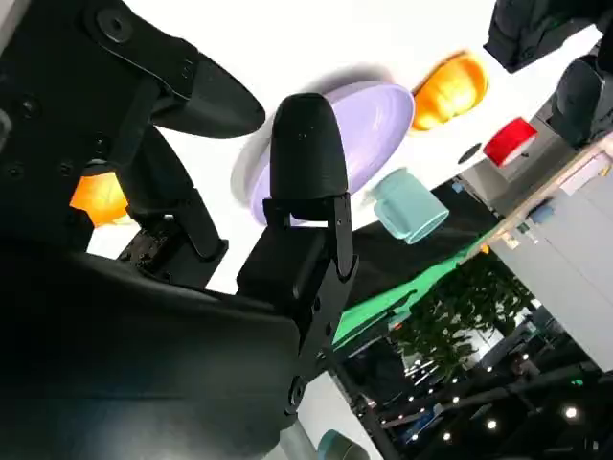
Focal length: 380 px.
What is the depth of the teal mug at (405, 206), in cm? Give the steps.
Actual span ≈ 8.8 cm
Edge pixels: (385, 227), (425, 187)
Apparent span = √((425 − 385)² + (227 − 187)²) = 57 px
Depth = focal length × actual span ÷ apparent span = 380 × 8.8 ÷ 57 = 58.7 cm
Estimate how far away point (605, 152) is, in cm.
171.2
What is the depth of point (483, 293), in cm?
416.1
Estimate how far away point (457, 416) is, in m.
4.372
